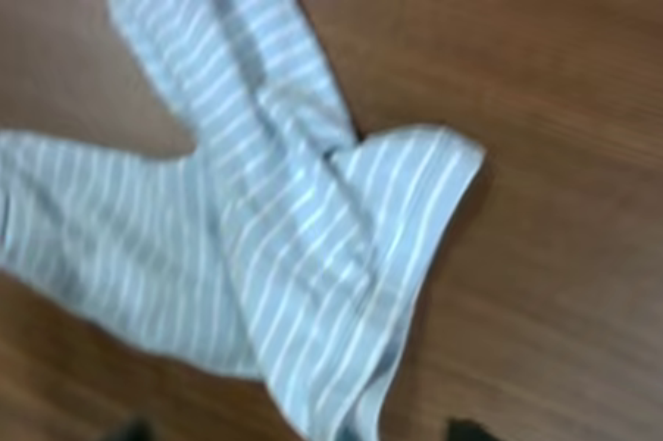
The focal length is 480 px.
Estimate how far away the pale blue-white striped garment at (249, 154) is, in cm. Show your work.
True size ~ 19.4 cm
Endpoints: (135, 345), (317, 42)
Size in the image = sqrt((317 - 135)**2 + (345 - 42)**2) = 353 px
Depth = focal length * true size / size in the image = 480 * 19.4 / 353 = 26.4 cm
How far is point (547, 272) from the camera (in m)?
0.23
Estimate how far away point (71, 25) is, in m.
0.26
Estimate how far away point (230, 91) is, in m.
0.24
